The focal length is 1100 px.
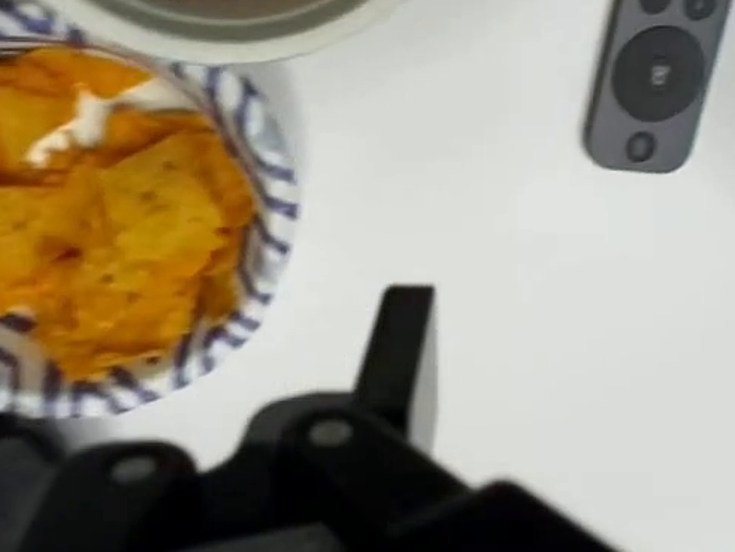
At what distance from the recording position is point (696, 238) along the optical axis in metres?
0.46

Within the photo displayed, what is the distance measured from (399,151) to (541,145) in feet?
0.19

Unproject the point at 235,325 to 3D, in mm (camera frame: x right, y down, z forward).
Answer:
(-46, 17, 404)

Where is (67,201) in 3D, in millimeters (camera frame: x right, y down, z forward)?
(-103, -27, 399)

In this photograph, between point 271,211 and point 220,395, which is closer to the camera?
point 271,211

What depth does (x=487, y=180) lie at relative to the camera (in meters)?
0.43

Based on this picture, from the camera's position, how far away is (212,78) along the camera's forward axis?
363mm

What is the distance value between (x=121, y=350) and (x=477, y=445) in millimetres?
165

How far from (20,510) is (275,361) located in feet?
0.34

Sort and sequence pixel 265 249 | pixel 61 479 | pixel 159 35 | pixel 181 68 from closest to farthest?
pixel 61 479 → pixel 159 35 → pixel 181 68 → pixel 265 249

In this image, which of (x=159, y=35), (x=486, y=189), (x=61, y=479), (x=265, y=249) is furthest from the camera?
(x=486, y=189)

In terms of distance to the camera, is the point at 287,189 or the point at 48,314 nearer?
the point at 287,189

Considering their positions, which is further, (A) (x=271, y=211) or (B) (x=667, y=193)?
(B) (x=667, y=193)

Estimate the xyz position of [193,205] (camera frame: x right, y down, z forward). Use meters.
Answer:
(-0.059, -0.025, 0.390)

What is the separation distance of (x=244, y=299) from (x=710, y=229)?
0.20m

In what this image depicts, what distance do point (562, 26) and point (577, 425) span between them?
0.613ft

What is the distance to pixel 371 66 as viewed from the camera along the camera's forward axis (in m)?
0.40

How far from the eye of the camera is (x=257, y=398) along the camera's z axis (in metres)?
0.46

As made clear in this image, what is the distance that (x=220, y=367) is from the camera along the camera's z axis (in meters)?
0.45

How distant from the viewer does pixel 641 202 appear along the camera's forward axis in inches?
17.62

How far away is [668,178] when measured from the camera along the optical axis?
44.4cm

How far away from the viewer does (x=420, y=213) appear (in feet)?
1.42

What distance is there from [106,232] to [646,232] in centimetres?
21.5
